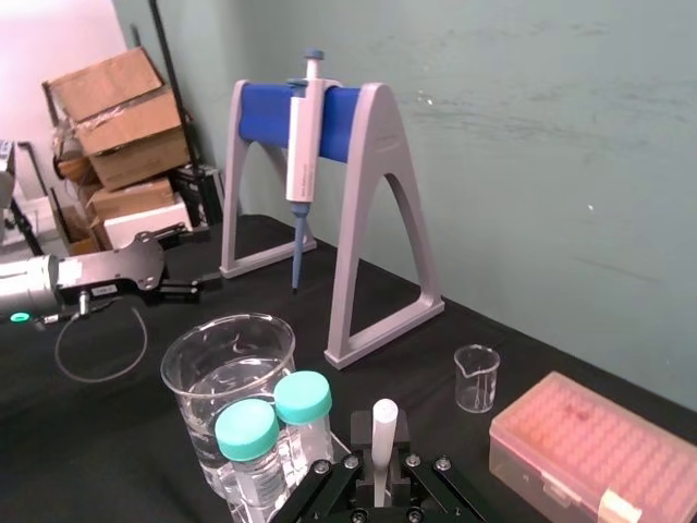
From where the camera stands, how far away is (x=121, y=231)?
1640 mm

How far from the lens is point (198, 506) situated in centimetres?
32.4

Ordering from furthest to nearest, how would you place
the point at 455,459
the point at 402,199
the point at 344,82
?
the point at 344,82 > the point at 402,199 > the point at 455,459

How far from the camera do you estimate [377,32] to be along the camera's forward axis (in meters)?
0.825

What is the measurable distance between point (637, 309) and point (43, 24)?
2.612 meters

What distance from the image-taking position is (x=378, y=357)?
0.463m

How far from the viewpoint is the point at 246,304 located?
58.2cm

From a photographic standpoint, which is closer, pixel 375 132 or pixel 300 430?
pixel 300 430

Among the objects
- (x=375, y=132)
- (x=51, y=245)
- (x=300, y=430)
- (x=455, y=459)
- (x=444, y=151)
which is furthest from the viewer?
(x=51, y=245)

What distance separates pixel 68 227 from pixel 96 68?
1.038m

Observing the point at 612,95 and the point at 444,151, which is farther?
the point at 444,151

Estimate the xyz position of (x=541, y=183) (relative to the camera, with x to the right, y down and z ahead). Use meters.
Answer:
(0.298, -0.134, 0.673)

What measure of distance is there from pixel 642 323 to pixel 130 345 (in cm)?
70.7

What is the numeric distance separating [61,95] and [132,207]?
1.449ft

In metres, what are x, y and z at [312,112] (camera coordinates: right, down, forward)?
(-0.039, -0.150, 0.412)

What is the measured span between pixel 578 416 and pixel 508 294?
0.520 m

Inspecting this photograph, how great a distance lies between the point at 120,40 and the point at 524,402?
2.634 metres

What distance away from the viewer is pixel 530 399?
0.326m

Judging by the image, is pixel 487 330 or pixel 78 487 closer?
pixel 78 487

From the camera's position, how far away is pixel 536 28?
59.6cm

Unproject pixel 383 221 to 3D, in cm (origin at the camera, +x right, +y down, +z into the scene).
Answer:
(7.3, -10.9, 100.5)

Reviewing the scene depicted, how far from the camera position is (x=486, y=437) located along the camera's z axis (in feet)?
1.183

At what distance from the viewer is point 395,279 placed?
61.1 centimetres
